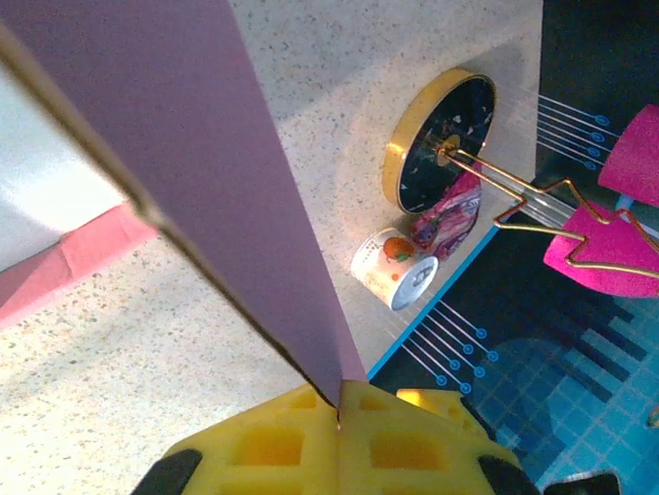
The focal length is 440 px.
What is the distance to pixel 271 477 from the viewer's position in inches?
2.28

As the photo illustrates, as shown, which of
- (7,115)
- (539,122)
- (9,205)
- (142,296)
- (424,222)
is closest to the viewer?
(7,115)

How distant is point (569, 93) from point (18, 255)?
1.927 feet

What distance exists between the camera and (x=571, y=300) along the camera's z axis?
2.484 feet

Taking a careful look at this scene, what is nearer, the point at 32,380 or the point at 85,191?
the point at 85,191

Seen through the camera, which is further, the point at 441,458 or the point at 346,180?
the point at 346,180

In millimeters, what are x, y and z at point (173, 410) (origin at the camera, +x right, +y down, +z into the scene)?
(-148, 155, 419)

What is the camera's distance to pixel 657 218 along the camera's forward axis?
24.82 inches

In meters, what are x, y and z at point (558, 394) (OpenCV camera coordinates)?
(0.377, 0.242, 0.715)

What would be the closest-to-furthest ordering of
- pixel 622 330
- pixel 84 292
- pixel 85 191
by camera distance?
pixel 85 191
pixel 84 292
pixel 622 330

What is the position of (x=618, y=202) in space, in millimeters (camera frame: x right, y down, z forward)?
(442, -68, 662)

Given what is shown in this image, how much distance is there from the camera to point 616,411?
2.225ft

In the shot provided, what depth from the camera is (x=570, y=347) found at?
2.405ft

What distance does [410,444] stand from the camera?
7.1 centimetres

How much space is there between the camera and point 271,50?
0.264m

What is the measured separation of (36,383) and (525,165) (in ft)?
2.292

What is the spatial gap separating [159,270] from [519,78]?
17.86 inches

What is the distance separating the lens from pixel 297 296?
6.9 centimetres

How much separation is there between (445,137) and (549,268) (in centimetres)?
48.0

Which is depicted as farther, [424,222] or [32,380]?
[424,222]

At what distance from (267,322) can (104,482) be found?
17.88 inches

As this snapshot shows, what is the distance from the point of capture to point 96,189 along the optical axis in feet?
0.790

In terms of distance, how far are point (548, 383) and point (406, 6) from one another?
2.137 ft
